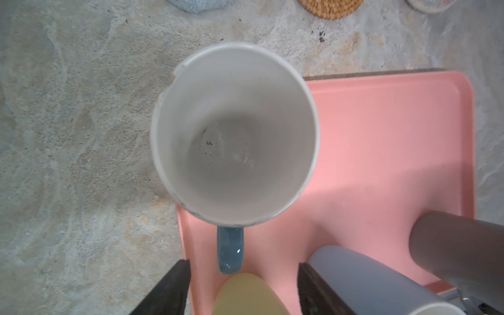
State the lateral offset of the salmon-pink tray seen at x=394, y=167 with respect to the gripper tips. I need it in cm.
Right: 19.7 cm
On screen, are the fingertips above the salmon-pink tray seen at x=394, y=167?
No
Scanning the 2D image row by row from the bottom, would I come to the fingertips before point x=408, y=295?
No
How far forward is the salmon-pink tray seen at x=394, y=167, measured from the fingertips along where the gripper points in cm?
14.0 cm
